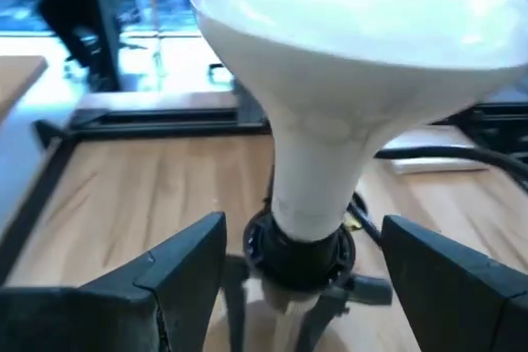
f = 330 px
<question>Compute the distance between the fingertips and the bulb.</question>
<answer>Measured from the fingertips, the bulb is 2.2 inches away.</answer>
